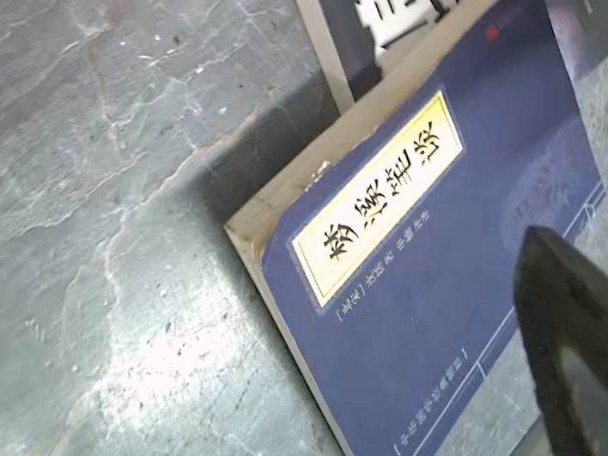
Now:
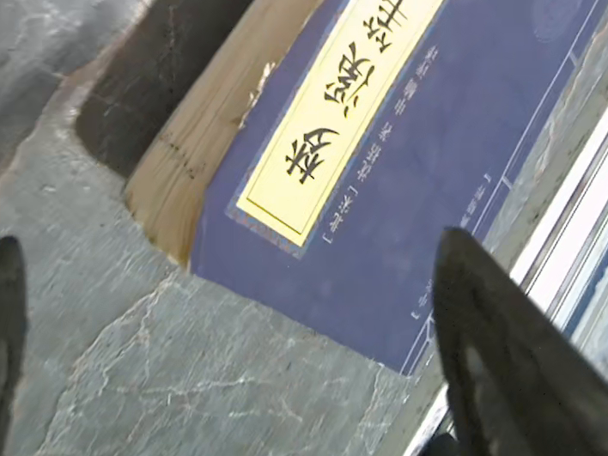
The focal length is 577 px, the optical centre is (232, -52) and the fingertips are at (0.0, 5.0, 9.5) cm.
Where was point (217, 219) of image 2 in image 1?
[280, 243]
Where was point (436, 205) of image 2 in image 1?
[419, 348]
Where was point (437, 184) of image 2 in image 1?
[421, 329]
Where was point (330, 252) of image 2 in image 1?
[340, 328]
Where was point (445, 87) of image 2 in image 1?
[432, 248]
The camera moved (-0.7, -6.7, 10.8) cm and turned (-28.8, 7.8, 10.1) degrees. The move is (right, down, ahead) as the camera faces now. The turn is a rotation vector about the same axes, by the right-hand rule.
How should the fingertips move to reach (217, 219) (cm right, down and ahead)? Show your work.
Same point in image 1: (280, 243)
Lens distortion: small
With the camera's turn undone = (280, 243) rotated by (28.8, -7.8, -10.1) degrees = (220, -74)
Shift in y = -74 − 219 = -293 px
Pixels from centre = -74 − (-52) = -22 px
Depth = (focal length × move down − pixels from centre × move ahead) ÷ shift = (577 × (-6.7) − (-22) × 10.8) ÷ (-293) = (-3865.9 − (-237.6)) ÷ (-293) = -3628.3 ÷ (-293) = 12.4 cm
Right of the camera ≈ -0.3 cm
Down from the camera ≈ 5.5 cm
From the fingertips = (right, down, depth) − fingertips = (-0.3, 5.5, 12.4) − (0.0, 5.0, 9.5) = (-0.3, 0.5, 2.9) cm
Between the fingers? no
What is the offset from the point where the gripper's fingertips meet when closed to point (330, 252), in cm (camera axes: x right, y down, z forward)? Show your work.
Same point in image 1: (340, 328)
Lens distortion: small
With the camera's turn undone = (340, 328) rotated by (28.8, -7.8, -10.1) degrees = (279, -21)
Shift in y = -21 − 252 = -273 px
Pixels from centre = -21 − (-52) = 31 px
Depth = (focal length × move down − pixels from centre × move ahead) ÷ shift = (577 × (-6.7) − 31 × 10.8) ÷ (-273) = (-3865.9 − 334.8) ÷ (-273) = -4200.7 ÷ (-273) = 15.4 cm
Right of the camera ≈ 2.6 cm
Down from the camera ≈ 7.6 cm
From the fingertips = (right, down, depth) − fingertips = (2.6, 7.6, 15.4) − (0.0, 5.0, 9.5) = (2.6, 2.6, 5.9) cm
Between the fingers? no
